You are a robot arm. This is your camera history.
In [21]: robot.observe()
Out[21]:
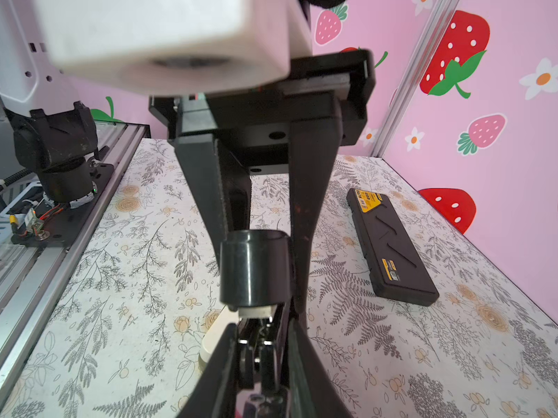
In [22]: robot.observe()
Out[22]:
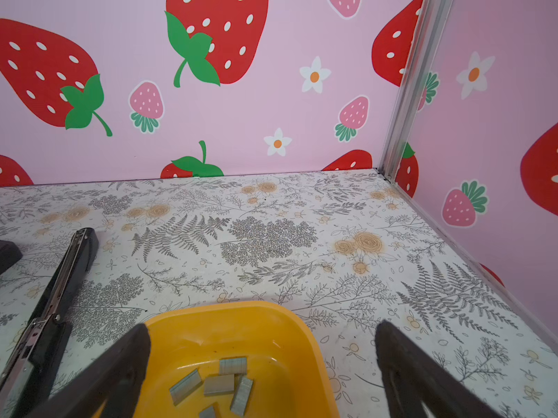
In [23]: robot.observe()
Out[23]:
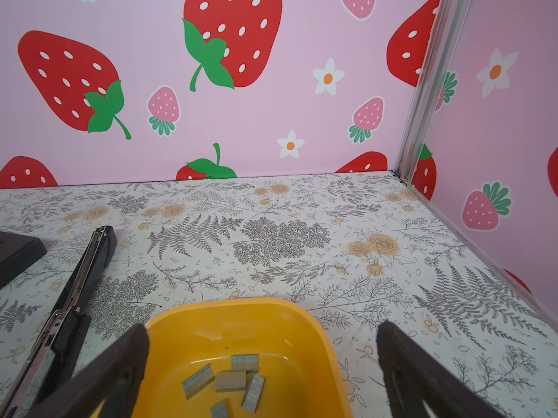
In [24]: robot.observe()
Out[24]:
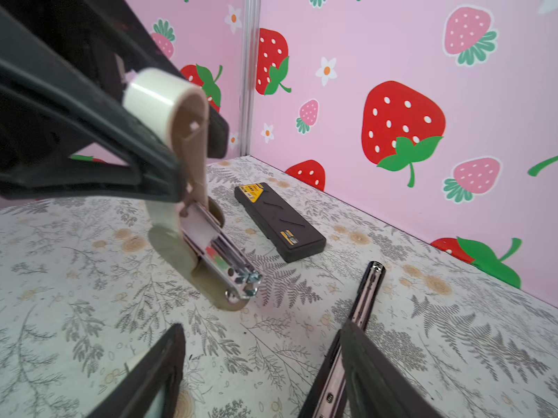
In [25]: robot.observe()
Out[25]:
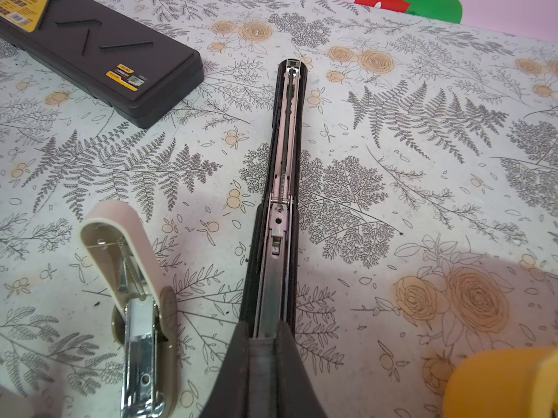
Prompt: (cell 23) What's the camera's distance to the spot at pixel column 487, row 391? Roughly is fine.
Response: The spot at pixel column 487, row 391 sits 9 inches from the camera.

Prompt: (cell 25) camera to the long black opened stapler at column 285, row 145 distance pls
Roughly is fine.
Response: The distance between the camera and the long black opened stapler at column 285, row 145 comes out to 7 inches.

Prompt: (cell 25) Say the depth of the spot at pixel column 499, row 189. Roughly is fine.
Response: Measured from the camera, the spot at pixel column 499, row 189 is 8 inches away.

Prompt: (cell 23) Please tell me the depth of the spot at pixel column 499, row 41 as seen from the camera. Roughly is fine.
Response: The spot at pixel column 499, row 41 has a depth from the camera of 14 inches.

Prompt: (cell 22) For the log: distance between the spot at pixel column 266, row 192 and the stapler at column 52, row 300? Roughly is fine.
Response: The Euclidean distance from the spot at pixel column 266, row 192 to the stapler at column 52, row 300 measures 14 inches.

